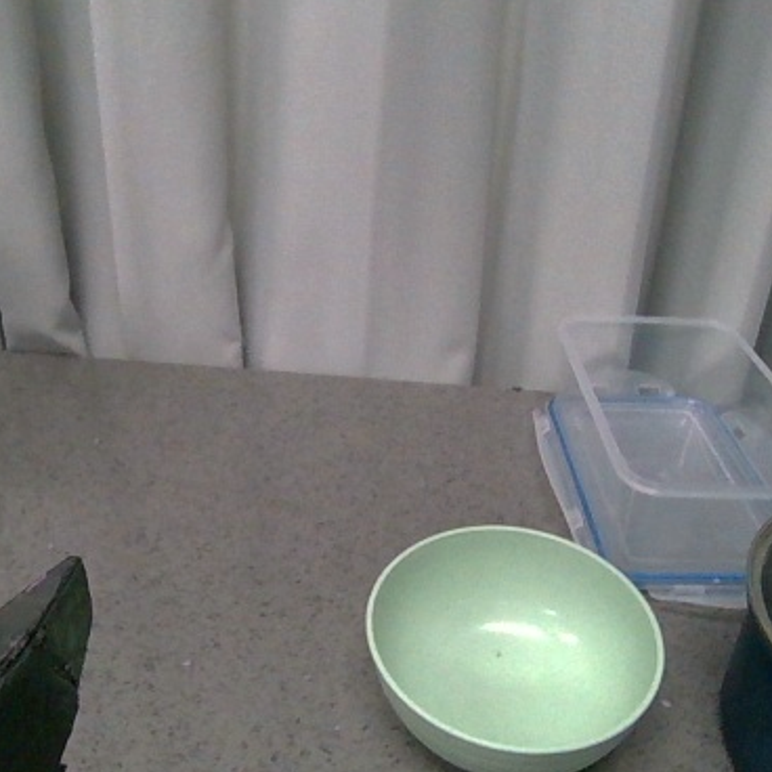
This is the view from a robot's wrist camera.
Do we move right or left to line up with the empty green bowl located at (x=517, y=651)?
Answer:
Should be right.
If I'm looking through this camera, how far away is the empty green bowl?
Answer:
The depth is 17.0 inches.
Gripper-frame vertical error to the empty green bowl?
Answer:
10.4 inches down.
